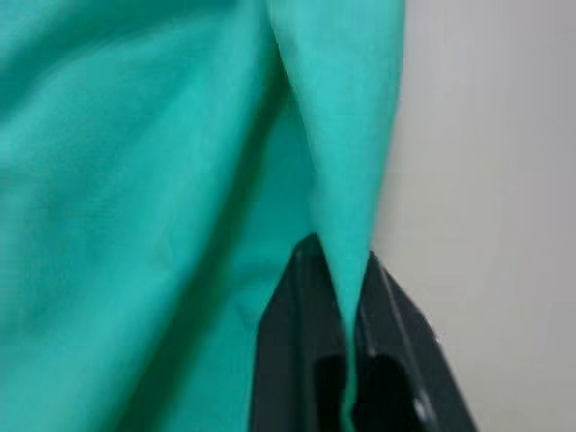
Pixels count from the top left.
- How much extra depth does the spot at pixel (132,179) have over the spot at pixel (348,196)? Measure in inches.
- 1.3 in
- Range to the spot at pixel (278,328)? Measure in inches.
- 2.5 in
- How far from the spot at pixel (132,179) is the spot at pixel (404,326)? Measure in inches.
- 3.5 in
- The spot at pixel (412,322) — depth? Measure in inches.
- 2.5 in
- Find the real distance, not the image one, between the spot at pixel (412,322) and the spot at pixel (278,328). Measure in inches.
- 1.0 in
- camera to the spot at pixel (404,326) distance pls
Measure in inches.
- 2.5 in
